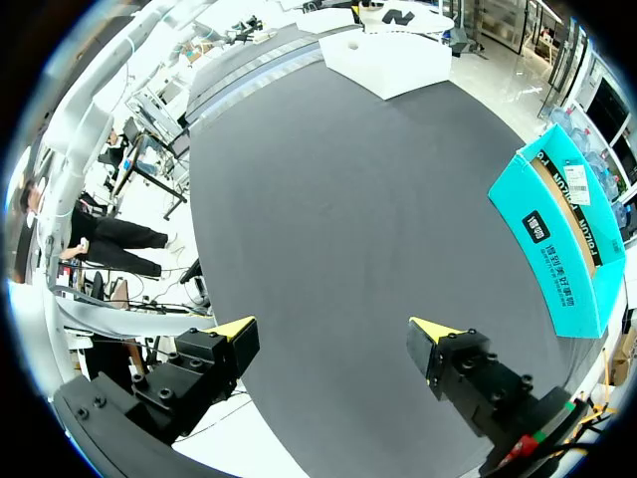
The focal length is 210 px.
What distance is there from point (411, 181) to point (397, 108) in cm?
26.2

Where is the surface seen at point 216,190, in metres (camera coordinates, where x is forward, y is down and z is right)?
(0.538, -0.162, -0.348)

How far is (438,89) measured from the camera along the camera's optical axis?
0.479 m

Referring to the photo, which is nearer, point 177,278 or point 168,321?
point 168,321

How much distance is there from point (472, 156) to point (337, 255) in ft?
1.329

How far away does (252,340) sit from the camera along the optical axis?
100 mm

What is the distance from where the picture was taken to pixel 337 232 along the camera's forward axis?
1.366 feet

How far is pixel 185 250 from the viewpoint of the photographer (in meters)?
1.508

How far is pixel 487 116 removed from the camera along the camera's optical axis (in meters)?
0.417

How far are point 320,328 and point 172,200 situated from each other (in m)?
2.293

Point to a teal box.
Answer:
[567,229]

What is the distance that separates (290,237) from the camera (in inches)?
17.19

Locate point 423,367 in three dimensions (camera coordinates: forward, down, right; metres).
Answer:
(0.083, 0.060, 0.044)

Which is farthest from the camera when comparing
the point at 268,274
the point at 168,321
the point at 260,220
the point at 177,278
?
the point at 177,278

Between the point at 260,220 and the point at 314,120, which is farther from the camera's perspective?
the point at 314,120

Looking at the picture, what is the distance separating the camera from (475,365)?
0.055m

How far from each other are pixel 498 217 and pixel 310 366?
498 mm

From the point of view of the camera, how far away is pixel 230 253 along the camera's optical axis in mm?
463
